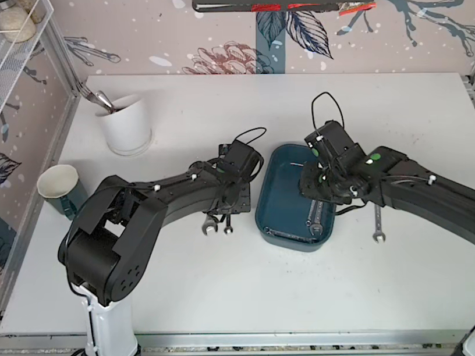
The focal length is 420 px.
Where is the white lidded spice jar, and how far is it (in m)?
(16, 24), 0.843 m
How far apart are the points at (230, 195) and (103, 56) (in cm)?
69.5
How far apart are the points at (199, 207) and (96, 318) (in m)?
0.20
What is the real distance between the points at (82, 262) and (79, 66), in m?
0.86
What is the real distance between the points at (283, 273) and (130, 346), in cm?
34.3
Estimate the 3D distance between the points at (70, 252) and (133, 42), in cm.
77.9
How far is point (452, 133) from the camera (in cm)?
111.3
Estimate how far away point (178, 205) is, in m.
0.59
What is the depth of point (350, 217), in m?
0.96
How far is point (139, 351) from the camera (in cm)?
66.6
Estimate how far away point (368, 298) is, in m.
0.86
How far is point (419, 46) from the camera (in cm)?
121.6
